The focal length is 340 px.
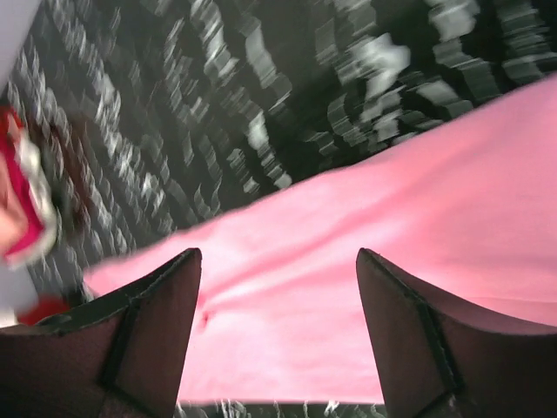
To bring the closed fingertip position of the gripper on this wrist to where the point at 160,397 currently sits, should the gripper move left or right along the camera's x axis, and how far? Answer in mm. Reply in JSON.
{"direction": "left", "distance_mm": 34}

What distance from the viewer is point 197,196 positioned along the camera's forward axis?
1.272 ft

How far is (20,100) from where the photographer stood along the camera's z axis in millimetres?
588

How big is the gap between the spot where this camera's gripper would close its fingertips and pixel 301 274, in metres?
0.184

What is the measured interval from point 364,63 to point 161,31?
0.774 ft

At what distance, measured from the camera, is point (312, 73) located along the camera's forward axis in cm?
27.9

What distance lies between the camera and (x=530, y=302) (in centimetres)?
22.7

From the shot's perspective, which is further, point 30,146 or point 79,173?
point 30,146

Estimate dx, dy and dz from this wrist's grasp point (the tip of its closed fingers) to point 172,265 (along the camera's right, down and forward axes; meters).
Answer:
(-0.037, -0.001, -0.028)

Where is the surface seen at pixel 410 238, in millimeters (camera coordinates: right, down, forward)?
(99, 20, 262)

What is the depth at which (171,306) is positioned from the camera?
10.9 centimetres

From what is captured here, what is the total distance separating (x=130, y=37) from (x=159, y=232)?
0.778 feet

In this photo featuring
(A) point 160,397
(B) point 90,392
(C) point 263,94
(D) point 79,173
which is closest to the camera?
(B) point 90,392

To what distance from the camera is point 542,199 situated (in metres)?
0.211

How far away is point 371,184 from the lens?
27.0cm

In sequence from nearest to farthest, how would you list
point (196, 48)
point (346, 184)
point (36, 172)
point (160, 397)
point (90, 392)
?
point (90, 392), point (160, 397), point (346, 184), point (196, 48), point (36, 172)

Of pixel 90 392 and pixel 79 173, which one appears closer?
pixel 90 392

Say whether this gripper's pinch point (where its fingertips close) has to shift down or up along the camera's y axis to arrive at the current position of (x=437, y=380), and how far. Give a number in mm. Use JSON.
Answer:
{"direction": "down", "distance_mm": 18}

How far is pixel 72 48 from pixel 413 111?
470 mm

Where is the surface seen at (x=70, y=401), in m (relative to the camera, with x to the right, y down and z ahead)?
(-0.039, 0.035, 0.063)

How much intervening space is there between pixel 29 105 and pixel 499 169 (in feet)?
2.265

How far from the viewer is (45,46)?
19.75 inches

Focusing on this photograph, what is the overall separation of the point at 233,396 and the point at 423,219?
333mm

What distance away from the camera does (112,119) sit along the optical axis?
0.447 meters

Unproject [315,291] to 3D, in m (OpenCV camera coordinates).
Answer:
(0.032, 0.075, 0.324)

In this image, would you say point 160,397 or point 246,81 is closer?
point 160,397

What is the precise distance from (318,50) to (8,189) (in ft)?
1.804
